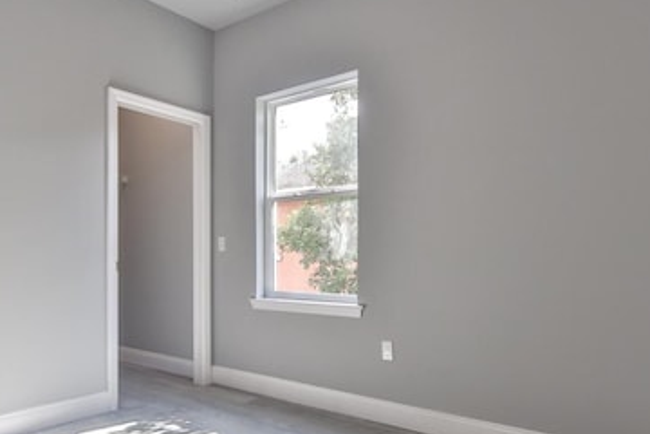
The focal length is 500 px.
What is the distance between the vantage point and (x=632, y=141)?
2382 millimetres

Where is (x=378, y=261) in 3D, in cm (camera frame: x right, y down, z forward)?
(32, 28, 312)

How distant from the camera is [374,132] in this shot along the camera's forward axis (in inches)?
126

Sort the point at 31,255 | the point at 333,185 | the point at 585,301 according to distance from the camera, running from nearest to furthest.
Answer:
the point at 585,301
the point at 31,255
the point at 333,185

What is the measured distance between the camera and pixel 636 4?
242 cm

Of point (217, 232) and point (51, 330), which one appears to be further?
point (217, 232)

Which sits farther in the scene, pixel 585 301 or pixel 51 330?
pixel 51 330

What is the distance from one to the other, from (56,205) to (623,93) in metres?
3.10

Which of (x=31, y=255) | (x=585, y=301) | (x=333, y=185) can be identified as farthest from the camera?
(x=333, y=185)

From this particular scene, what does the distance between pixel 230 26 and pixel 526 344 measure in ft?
10.2

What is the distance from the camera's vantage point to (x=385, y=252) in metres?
3.10

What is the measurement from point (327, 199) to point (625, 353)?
193cm

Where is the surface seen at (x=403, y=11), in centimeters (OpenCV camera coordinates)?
(46, -121, 314)

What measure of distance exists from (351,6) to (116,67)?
1.60 metres

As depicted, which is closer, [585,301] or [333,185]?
[585,301]

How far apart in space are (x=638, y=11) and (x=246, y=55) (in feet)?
8.22

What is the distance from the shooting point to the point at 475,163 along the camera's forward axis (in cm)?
281

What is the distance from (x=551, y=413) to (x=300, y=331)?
162cm

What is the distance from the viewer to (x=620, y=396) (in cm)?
233

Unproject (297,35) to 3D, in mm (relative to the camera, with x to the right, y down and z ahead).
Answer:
(-204, -1249, 3616)

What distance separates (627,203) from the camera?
93.6 inches

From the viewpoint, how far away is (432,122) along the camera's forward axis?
9.77ft

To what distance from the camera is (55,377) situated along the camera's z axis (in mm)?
2944
